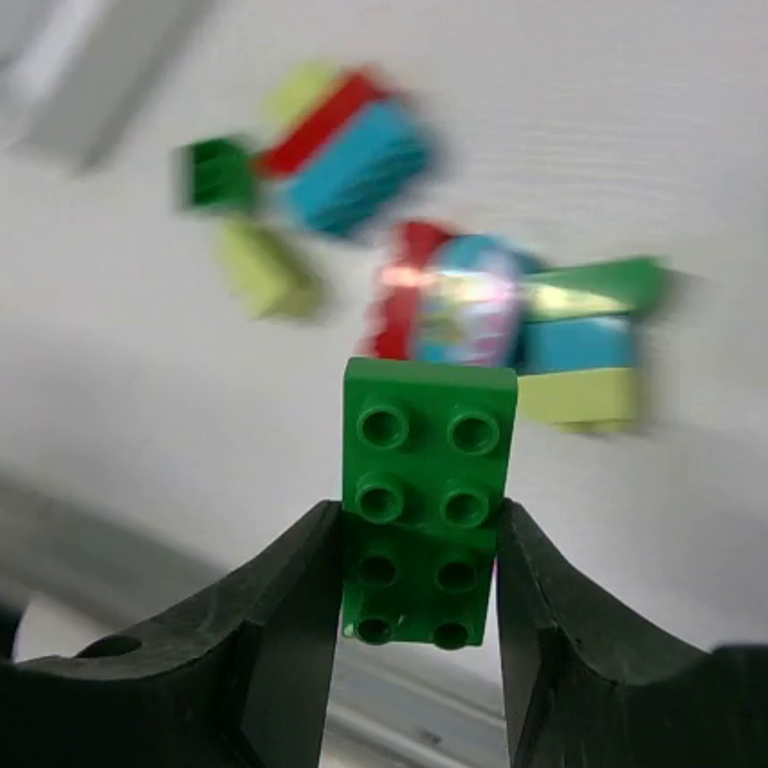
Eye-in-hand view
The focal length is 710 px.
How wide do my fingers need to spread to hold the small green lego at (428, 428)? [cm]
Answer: 3.0
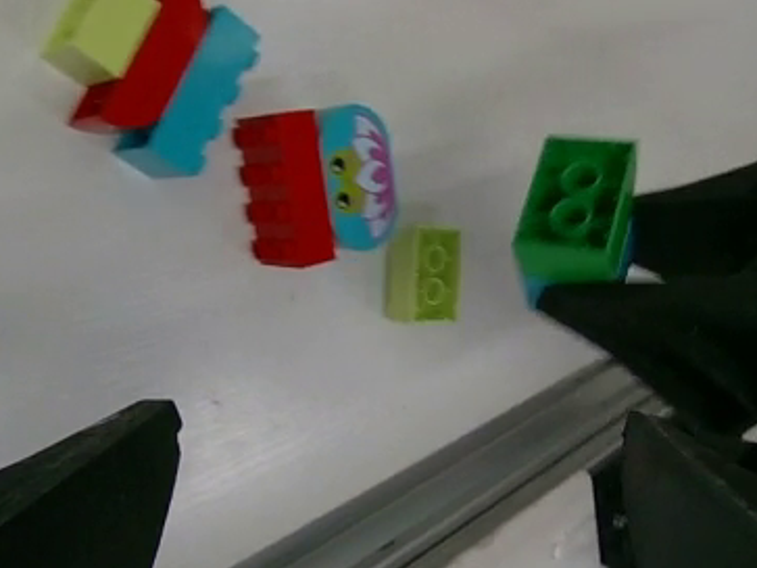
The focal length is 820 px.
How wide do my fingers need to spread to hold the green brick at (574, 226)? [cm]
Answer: 3.5
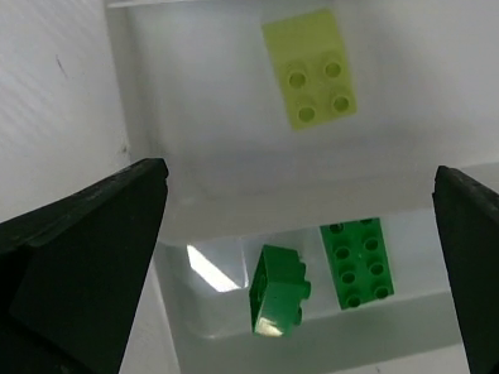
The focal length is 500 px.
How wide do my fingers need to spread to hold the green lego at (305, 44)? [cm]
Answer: 3.2
